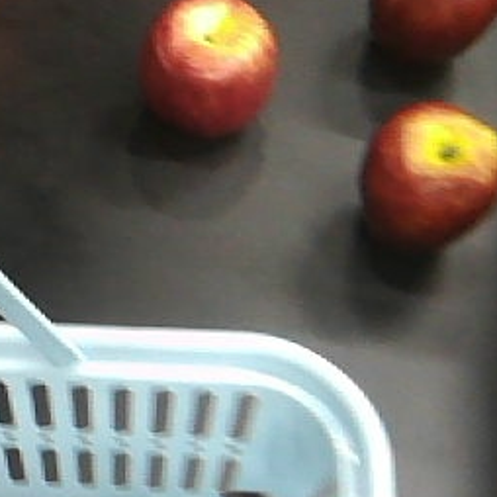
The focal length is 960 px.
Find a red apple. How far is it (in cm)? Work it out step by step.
Position in the image: (212, 49)
Endpoints: (150, 33), (269, 93)
Apparent span = √((269 - 150)² + (93 - 33)²) = 133 px
Actual span ≈ 7.7 cm
Distance = focal length · actual span / apparent span = 960 · 7.7 / 133 = 55.6 cm
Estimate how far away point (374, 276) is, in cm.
54.4
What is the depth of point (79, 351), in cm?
37.0
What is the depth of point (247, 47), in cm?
54.0
